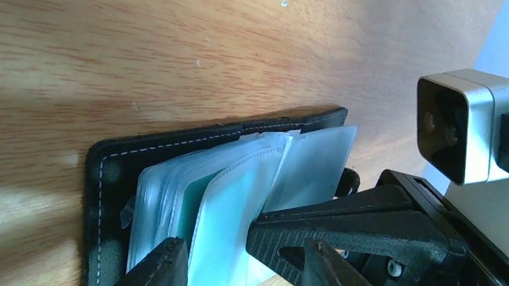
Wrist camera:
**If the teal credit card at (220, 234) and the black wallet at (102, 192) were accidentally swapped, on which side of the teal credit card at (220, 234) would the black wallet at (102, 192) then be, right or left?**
right

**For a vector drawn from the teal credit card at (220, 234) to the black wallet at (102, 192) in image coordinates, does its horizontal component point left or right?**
left

